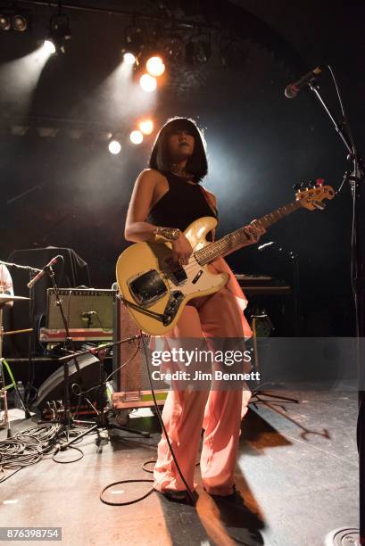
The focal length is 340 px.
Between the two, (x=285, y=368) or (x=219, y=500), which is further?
(x=285, y=368)

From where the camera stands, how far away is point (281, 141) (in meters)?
6.06

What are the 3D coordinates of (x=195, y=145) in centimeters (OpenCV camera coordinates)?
(9, -85, 229)

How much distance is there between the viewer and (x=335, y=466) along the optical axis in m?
2.24

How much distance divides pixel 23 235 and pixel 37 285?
177 cm

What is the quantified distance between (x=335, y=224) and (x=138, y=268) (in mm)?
4274

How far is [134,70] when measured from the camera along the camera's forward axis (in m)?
6.06

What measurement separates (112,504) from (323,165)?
5.10 m

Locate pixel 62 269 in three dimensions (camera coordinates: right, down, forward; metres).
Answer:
(-2.04, -0.05, 5.82)

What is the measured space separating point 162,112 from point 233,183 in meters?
2.02

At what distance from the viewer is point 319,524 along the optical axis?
1.58 m

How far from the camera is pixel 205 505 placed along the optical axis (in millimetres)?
1751

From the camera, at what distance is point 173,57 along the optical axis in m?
5.47

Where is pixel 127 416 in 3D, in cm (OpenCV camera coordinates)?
(-52, 135, 321)

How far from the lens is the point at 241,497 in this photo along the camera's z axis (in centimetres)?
184

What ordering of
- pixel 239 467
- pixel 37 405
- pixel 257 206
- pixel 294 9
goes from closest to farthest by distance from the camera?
pixel 239 467 → pixel 37 405 → pixel 294 9 → pixel 257 206

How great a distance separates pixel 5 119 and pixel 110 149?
1931 millimetres

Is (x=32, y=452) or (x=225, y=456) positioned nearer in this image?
(x=225, y=456)

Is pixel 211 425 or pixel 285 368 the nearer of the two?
pixel 211 425

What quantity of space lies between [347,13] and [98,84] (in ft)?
13.4

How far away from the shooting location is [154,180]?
6.73 feet

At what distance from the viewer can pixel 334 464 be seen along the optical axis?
227 cm

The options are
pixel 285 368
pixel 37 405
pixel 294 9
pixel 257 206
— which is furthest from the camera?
pixel 257 206
